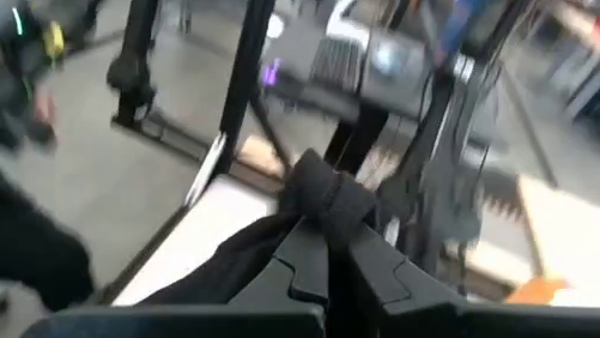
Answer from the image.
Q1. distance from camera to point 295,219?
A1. 10.3 centimetres

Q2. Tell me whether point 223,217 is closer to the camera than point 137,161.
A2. yes

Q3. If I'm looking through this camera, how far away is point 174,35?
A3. 313.9 centimetres

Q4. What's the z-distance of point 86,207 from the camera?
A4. 160.8 centimetres

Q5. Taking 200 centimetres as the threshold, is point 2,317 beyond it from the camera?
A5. no

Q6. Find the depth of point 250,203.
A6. 86.3 centimetres

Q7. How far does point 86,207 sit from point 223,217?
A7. 109.6 centimetres

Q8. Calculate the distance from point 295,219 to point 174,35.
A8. 339.7 centimetres

